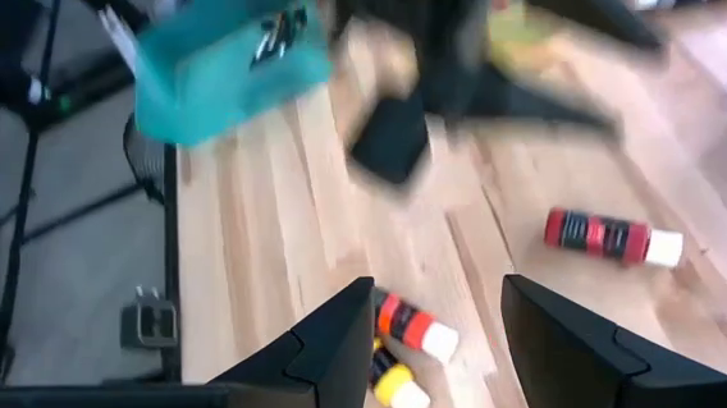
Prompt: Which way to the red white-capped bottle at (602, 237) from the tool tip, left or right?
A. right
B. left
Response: A

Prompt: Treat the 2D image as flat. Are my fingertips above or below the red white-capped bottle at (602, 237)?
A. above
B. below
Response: B

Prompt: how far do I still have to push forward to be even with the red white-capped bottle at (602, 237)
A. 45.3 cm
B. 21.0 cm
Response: B

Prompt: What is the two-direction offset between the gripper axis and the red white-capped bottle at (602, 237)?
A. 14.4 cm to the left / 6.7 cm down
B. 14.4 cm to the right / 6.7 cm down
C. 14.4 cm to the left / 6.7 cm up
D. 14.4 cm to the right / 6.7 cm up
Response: B

